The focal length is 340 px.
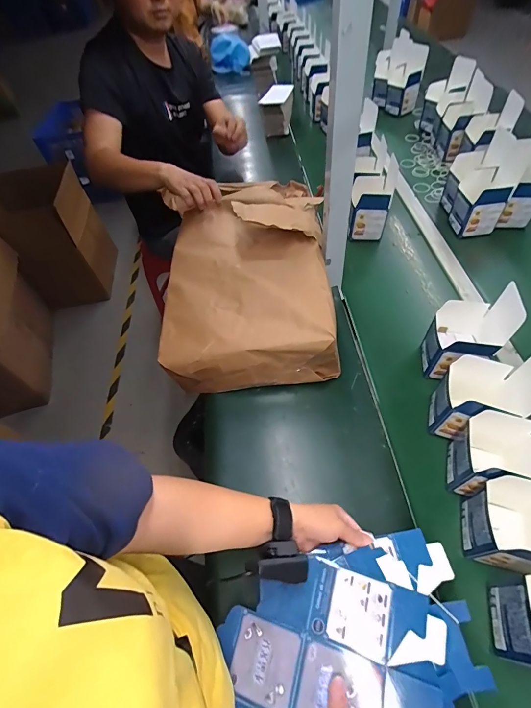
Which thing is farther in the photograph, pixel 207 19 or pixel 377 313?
pixel 207 19

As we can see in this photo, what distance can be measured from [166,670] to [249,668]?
26.4 cm

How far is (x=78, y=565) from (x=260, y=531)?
253 mm

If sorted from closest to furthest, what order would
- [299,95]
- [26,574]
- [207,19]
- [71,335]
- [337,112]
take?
[26,574], [337,112], [299,95], [71,335], [207,19]

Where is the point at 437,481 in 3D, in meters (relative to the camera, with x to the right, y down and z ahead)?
(0.271, 0.201, 0.535)

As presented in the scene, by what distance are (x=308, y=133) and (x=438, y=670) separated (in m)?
1.435

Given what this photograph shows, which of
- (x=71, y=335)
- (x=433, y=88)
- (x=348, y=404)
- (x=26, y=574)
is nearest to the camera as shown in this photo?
(x=26, y=574)

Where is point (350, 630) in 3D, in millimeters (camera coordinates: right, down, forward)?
(100, 322, 396)

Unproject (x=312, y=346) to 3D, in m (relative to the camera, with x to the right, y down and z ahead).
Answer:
(0.079, -0.013, 0.570)

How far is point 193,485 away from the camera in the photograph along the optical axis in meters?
0.390

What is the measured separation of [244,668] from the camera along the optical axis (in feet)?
1.286

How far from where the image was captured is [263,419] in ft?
2.060

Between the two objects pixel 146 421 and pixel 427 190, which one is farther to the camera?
pixel 146 421

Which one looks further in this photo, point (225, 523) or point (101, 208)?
point (101, 208)

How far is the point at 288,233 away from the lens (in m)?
0.704

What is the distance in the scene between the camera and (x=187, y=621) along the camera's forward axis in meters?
0.342

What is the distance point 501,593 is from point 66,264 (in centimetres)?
182.9

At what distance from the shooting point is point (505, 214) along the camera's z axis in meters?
0.782

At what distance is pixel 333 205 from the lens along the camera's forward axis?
610mm

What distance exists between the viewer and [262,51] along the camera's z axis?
1.143 meters

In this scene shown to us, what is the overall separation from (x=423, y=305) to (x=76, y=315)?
63.95 inches

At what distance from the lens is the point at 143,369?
152.1 cm

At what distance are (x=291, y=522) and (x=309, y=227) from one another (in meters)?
0.549
